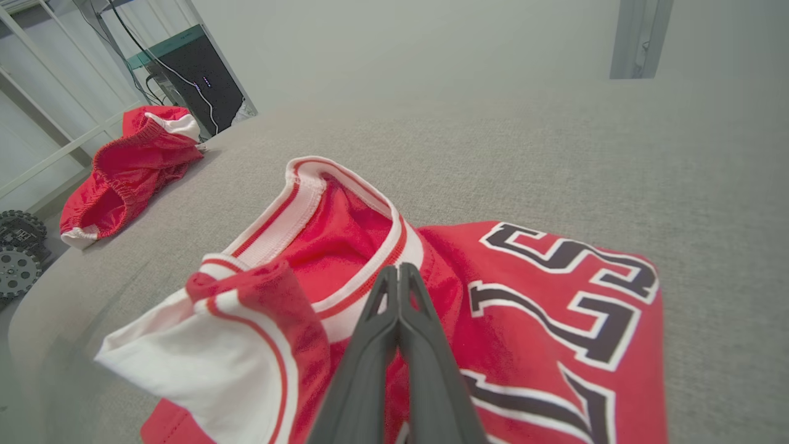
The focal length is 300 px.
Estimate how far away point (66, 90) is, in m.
1.843
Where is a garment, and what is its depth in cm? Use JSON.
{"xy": [143, 161], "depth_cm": 35.5}
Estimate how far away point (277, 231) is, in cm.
17.2
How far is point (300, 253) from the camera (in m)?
0.167
